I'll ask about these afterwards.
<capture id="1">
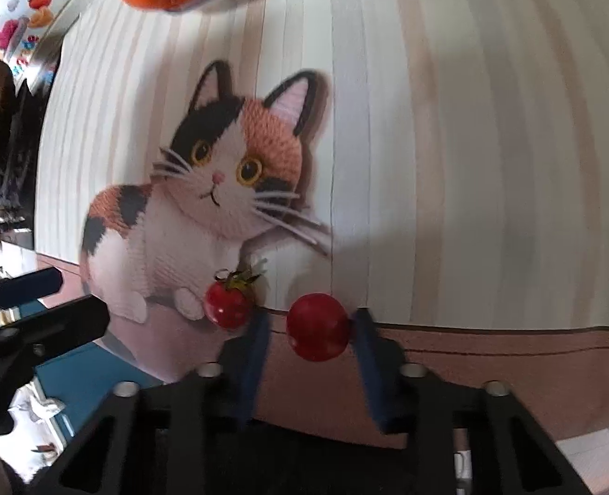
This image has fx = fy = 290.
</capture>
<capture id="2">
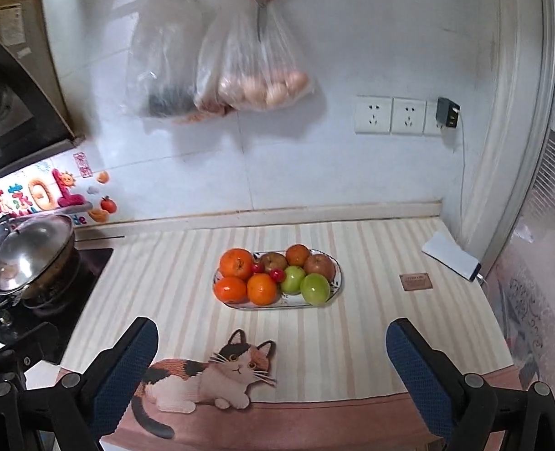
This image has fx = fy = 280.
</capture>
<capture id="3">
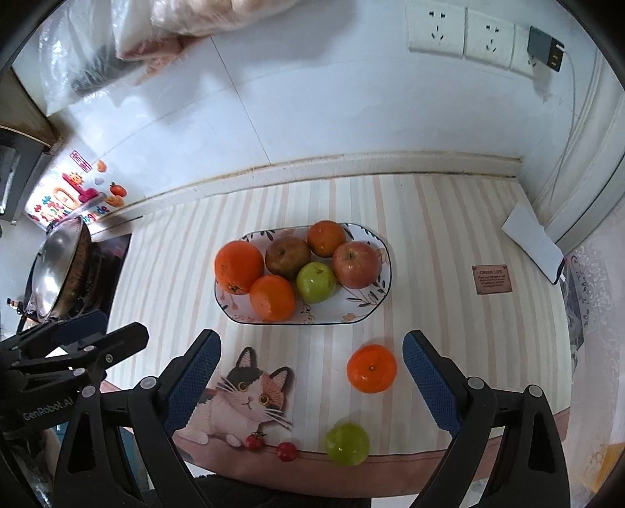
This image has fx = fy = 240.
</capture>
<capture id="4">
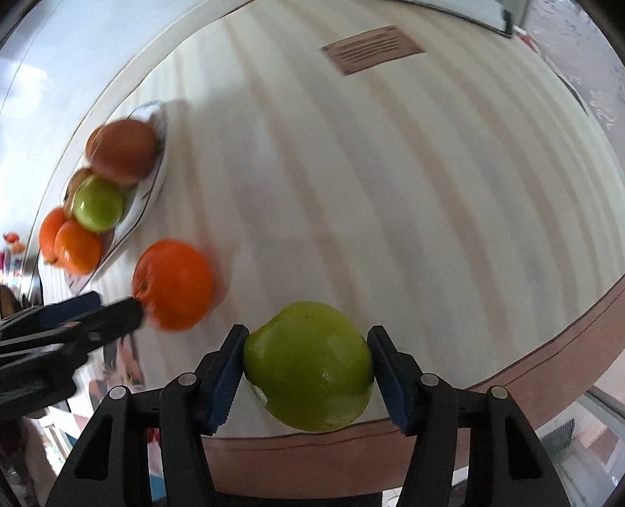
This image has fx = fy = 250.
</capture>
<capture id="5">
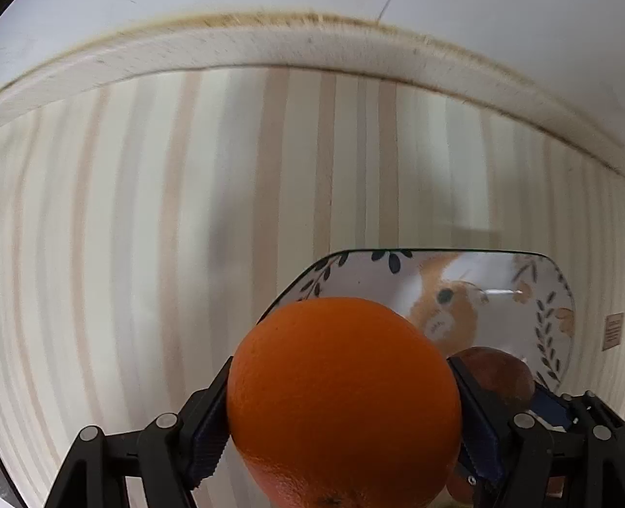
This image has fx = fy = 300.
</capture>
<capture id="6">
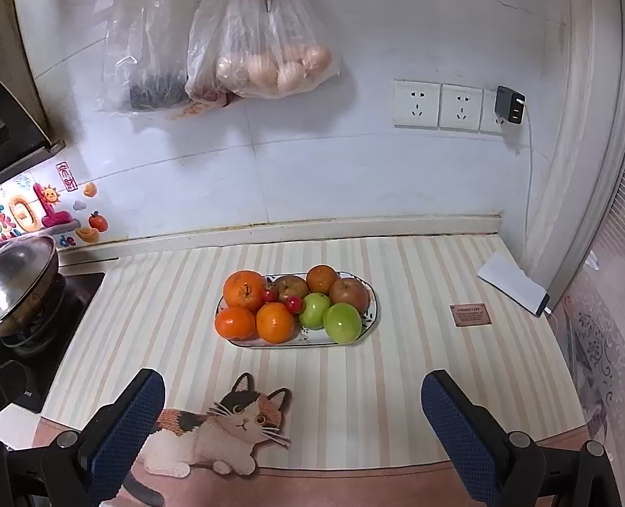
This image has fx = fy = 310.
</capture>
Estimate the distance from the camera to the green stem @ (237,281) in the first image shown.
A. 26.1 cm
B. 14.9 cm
B
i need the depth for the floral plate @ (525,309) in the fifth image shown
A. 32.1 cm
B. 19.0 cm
B
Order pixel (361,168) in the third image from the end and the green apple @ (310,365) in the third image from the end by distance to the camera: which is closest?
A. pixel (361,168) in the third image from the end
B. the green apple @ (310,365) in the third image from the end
B
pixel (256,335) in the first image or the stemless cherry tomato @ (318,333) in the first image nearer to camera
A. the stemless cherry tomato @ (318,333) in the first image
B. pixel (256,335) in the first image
B
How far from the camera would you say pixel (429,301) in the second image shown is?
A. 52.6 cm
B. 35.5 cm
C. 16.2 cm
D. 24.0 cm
A
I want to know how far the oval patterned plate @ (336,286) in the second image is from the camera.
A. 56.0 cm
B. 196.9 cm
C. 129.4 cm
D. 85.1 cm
A
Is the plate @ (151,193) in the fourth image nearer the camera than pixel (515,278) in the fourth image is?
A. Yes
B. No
B
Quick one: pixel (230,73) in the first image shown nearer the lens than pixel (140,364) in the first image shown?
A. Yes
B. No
A
